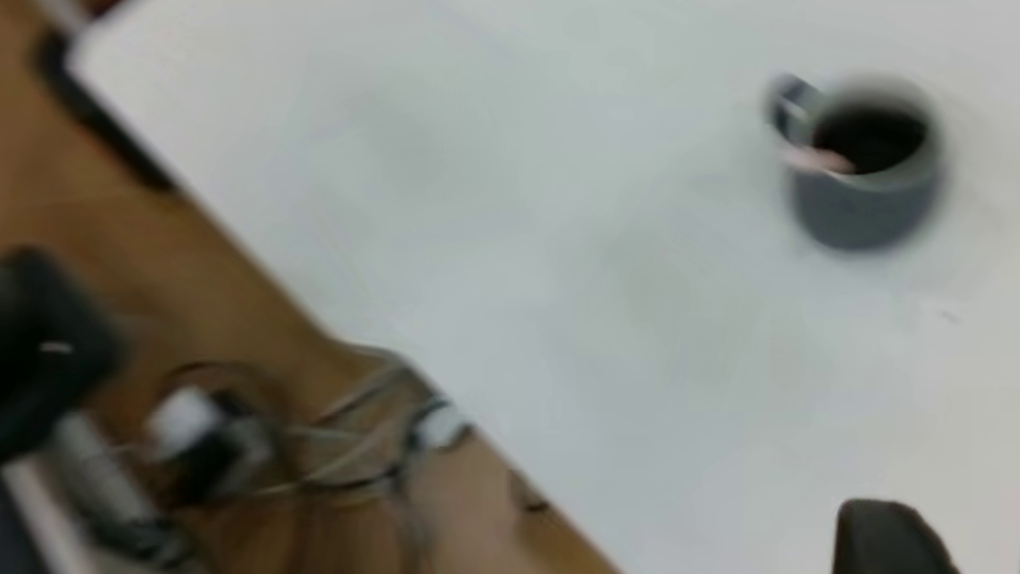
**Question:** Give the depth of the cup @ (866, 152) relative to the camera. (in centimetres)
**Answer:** Approximately 61.0 cm.

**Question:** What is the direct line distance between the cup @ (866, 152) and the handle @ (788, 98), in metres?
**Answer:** Approximately 0.065 m.

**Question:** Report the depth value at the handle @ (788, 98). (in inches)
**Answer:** Approximately 25.7 in.

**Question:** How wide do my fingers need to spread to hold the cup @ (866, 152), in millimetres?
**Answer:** Approximately 77 mm.

